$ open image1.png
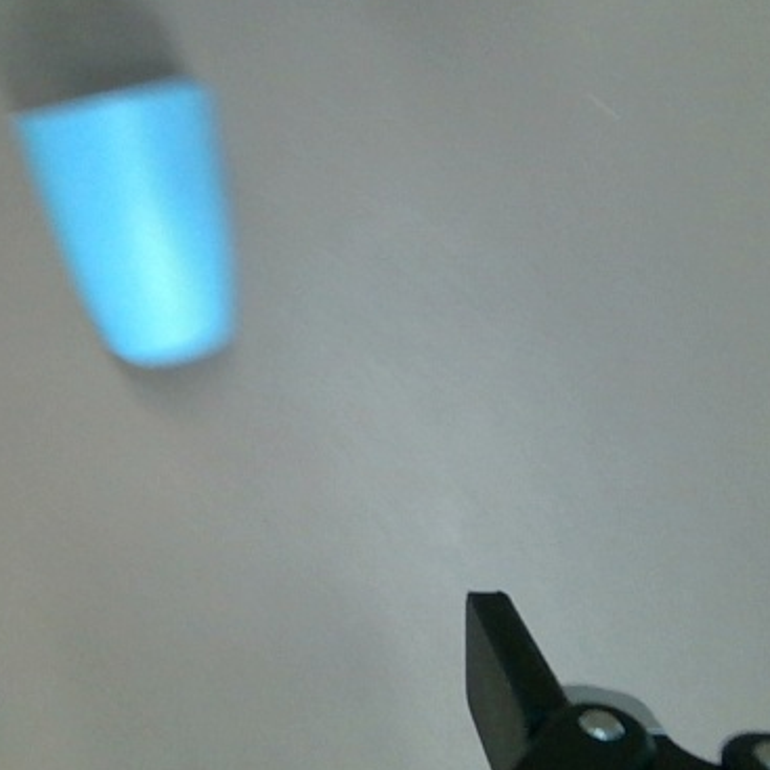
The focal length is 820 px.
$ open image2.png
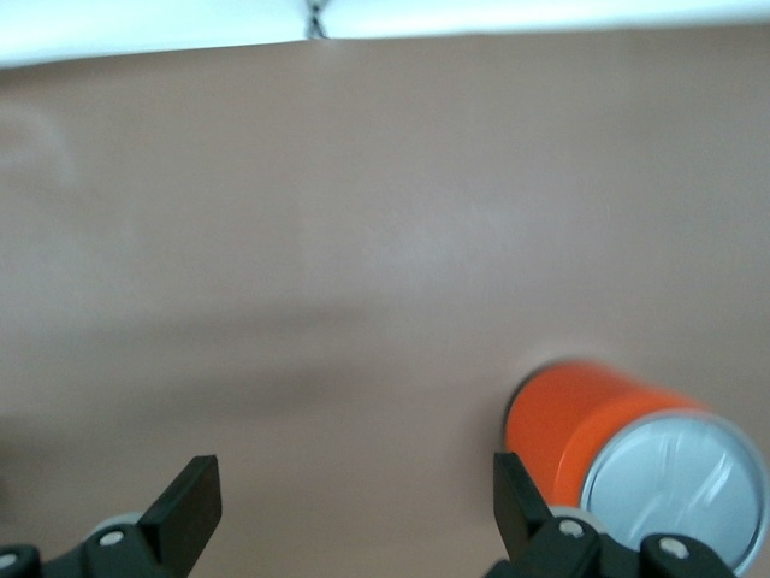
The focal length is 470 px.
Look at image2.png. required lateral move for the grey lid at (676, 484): right
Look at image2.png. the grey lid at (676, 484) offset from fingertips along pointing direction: 0.214 m
